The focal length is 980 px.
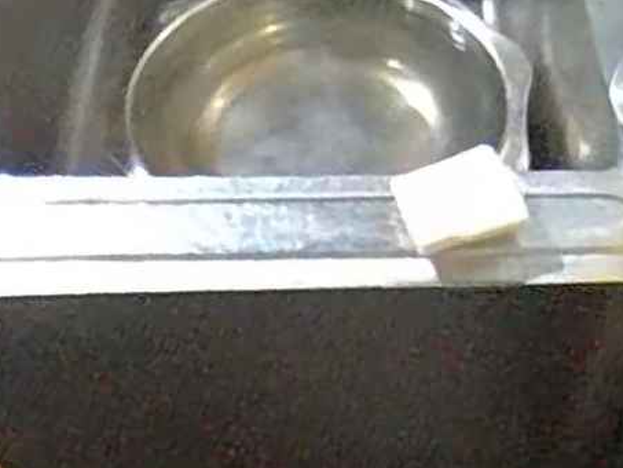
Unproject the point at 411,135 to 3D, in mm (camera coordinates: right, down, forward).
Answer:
(89, -87, 866)

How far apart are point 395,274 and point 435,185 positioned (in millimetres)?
57

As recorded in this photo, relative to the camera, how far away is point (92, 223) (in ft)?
1.76

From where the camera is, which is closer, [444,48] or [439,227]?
[439,227]

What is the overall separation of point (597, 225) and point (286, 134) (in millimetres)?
432

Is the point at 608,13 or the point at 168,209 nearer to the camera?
the point at 168,209

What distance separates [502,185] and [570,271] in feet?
0.19

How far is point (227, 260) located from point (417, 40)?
44.6cm

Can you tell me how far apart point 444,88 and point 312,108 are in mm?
124

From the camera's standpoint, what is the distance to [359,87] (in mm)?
900

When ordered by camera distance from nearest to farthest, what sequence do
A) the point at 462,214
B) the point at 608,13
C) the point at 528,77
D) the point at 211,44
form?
the point at 462,214 < the point at 608,13 < the point at 528,77 < the point at 211,44

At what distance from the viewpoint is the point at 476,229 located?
51.2cm

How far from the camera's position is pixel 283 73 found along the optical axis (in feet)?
3.04

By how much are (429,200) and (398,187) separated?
0.02m

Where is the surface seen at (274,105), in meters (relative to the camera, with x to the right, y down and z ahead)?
(-0.034, -0.119, 0.909)

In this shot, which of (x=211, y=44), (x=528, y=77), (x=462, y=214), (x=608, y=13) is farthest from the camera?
(x=211, y=44)

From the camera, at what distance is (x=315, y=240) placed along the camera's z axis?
52.2cm

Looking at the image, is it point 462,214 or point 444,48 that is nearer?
point 462,214

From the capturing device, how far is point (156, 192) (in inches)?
21.24

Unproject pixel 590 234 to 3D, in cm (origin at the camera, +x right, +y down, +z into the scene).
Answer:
(15.1, 0.1, 52.2)

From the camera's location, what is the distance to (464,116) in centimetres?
85.1

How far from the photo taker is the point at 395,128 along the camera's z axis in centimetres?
87.4

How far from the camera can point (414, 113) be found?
0.87m
